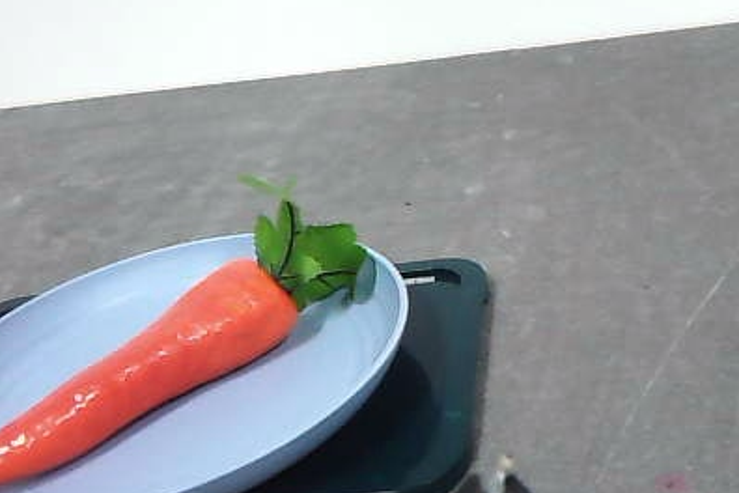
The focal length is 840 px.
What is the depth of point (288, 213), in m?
0.37
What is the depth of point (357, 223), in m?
0.48
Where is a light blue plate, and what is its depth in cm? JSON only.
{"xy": [221, 439], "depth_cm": 32.3}
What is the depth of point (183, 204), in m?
0.54
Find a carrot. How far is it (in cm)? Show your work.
Location: (241, 309)
Edges: (32, 475), (345, 224)
Apparent span = sqrt((345 - 32)**2 + (475 - 224)**2) = 401 px
Actual span ~ 15.7 cm
Distance from the camera = focal length * actual span / apparent span = 840 * 15.7 / 401 = 32.9 cm
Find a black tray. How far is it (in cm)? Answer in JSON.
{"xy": [398, 456], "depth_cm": 30.6}
